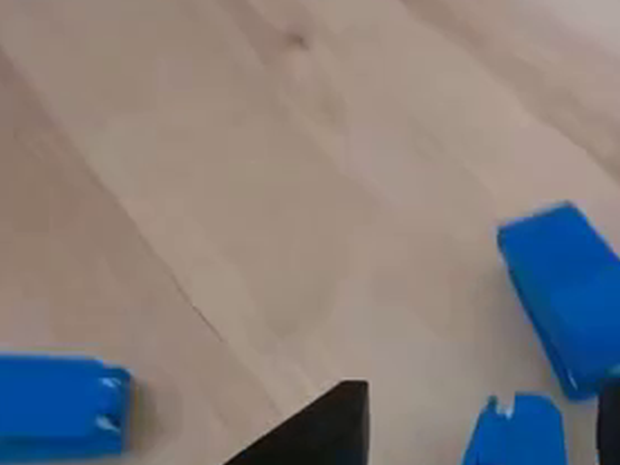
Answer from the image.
| nearest pick (the point at 23,401, the point at 580,7) | The point at 23,401. |
| the point at 186,68 distance from viewpoint | 0.212 meters. |
| nearest pick (the point at 592,325, the point at 404,173) | The point at 592,325. |
